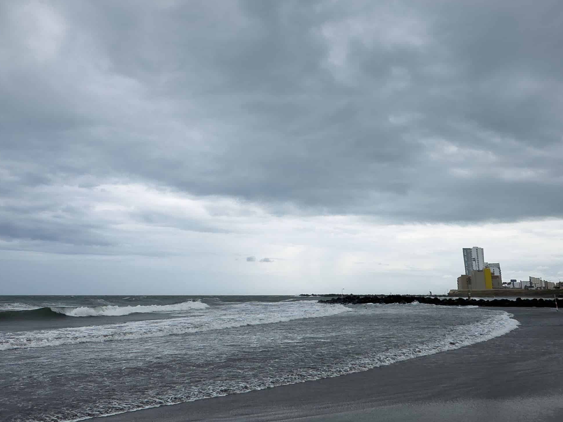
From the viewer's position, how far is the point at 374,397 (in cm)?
1043

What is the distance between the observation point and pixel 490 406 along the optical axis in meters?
9.22

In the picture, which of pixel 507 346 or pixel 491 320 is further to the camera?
pixel 491 320

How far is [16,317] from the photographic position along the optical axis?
4548 cm

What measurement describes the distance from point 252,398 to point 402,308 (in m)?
59.8

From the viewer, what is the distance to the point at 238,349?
63.2ft

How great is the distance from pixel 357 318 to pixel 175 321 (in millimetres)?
14976

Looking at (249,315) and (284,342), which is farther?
(249,315)

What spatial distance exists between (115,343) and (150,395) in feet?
39.3

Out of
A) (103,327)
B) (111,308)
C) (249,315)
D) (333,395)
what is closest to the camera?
(333,395)

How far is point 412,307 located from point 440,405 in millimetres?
65654

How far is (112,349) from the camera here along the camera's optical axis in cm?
2020

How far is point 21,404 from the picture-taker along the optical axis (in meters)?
10.7

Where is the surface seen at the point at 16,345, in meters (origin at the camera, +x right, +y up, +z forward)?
(-11.47, -5.79, 22.18)

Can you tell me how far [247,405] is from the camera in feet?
32.9

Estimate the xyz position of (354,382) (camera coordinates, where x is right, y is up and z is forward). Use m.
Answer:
(1.79, -4.14, 12.19)

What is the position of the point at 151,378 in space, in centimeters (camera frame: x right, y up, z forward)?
(-334, -434, 1323)

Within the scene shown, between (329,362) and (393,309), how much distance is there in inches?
2097

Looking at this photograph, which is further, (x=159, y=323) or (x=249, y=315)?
(x=249, y=315)

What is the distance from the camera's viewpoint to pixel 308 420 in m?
8.73

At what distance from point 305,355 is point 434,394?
731 centimetres

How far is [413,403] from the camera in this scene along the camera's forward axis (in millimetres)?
9808

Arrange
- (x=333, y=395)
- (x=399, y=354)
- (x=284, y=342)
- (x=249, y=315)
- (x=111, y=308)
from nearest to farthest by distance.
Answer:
(x=333, y=395)
(x=399, y=354)
(x=284, y=342)
(x=249, y=315)
(x=111, y=308)
